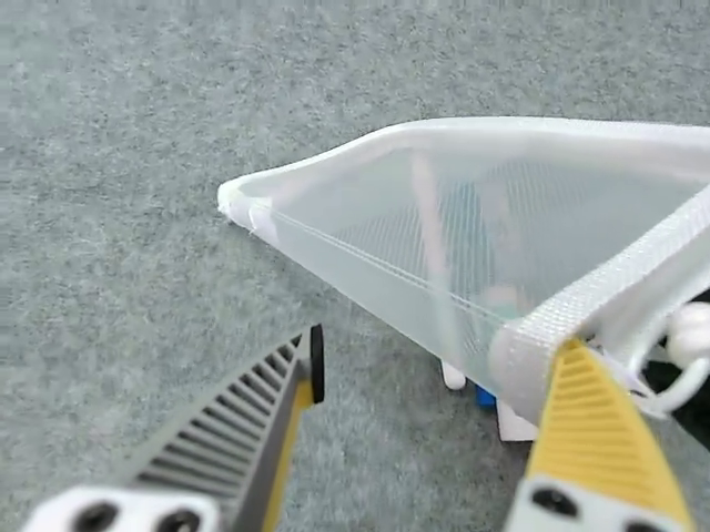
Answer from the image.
Query: Taking the spot at pixel (516, 466) as the closer one, how much farther is the spot at pixel (254, 245) (centimeters)? Return JSON.
Result: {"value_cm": 4.4}
Query: Tell me: the spot at pixel (499, 57) or the spot at pixel (404, 481), which is nearer the camera? Return JSON.
Result: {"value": "spot at pixel (404, 481)"}
Query: Can you tell me whether the spot at pixel (19, 63) or the spot at pixel (145, 420) is closer to the camera? Return JSON.
Result: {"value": "spot at pixel (145, 420)"}
Query: What is the true 3D distance from the spot at pixel (145, 420) to the spot at pixel (404, 481) (centimeters)? Return JSON.
Result: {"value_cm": 14.2}
Query: Please report the distance between the lens and the spot at pixel (217, 249). Measure in centimeters. Return JSON.
Result: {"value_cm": 30.9}
Query: Estimate the distance that separates the spot at pixel (217, 249) and the spot at pixel (499, 57). Measure in centimeters. Return JSON.
Result: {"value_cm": 23.7}
Query: Give the 3D distance separating the spot at pixel (516, 466) and the spot at pixel (19, 63). Measure in centimeters. Return JSON.
Result: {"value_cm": 41.6}
